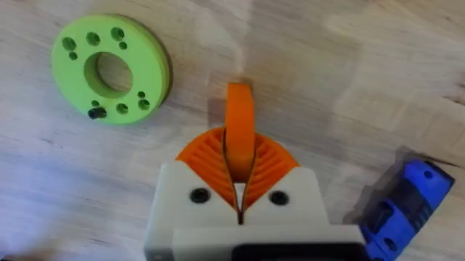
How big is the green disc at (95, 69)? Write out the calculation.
Real size ≈ 9.0 cm
Opposite edges: (53, 69), (168, 69)
Size in the image = 168 - 53 = 115 px
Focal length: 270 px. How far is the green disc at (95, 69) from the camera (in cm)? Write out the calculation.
Depth = focal length * real size / size in the image = 270 * 9.0 / 115 = 21.1 cm
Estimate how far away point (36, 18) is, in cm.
21.1
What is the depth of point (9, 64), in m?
0.226
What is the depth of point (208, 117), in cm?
25.0
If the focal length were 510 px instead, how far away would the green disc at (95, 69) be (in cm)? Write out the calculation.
Depth = focal length * real size / size in the image = 510 * 9.0 / 115 = 39.9 cm
